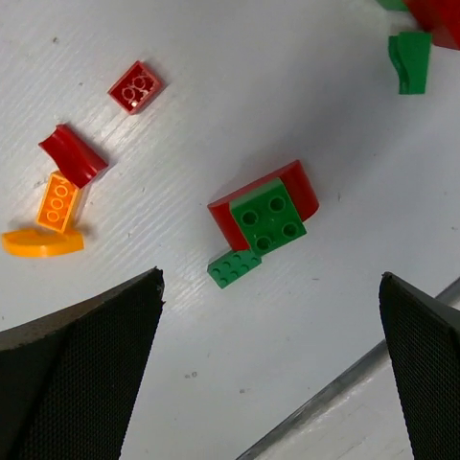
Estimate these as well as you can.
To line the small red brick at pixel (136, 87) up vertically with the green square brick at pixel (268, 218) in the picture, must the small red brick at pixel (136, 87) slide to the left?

no

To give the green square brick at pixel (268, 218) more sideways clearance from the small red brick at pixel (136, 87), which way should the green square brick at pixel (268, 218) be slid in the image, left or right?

right

